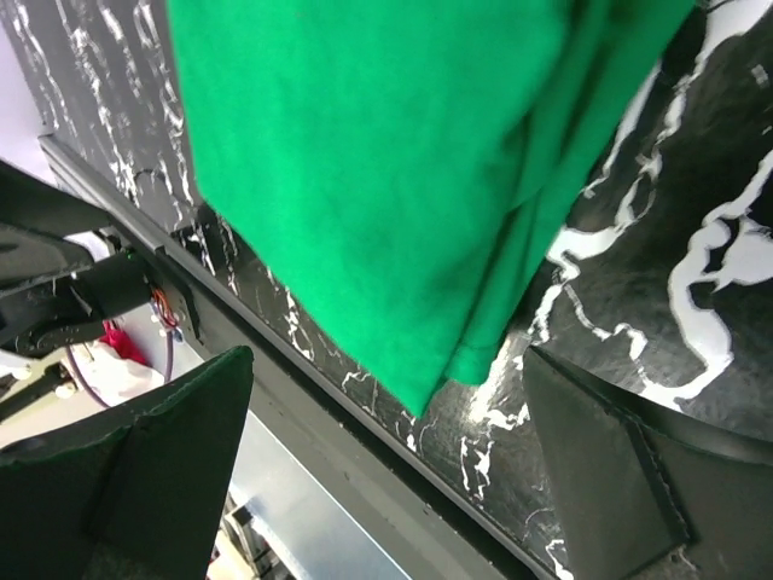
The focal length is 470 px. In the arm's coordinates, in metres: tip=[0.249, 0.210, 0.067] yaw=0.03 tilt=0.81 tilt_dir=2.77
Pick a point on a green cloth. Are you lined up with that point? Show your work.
Green cloth: pixel (399, 150)
Where the gripper would land if it went straight down: (429, 326)
Error right in the picture ≈ -0.013 m
Error up in the picture ≈ 0.057 m
Picture right, in the arm's axes = (cos(yaw), sin(yaw)) = (cos(0.03), sin(0.03)) = (1.000, 0.030)
Picture up, in the arm's axes = (-sin(yaw), cos(yaw)) = (-0.030, 1.000)
Move = error right · picture right + error up · picture up = -0.013 · (1.000, 0.030) + 0.057 · (-0.030, 1.000) = (-0.015, 0.057) m
Target = tip + move = (0.249, 0.210) + (-0.015, 0.057) = (0.234, 0.267) m
Distance to move = √((-0.015)² + 0.057²) = 0.059 m
Lined up (within 0.02 m)? 0.059 ≥ 0.02, so no
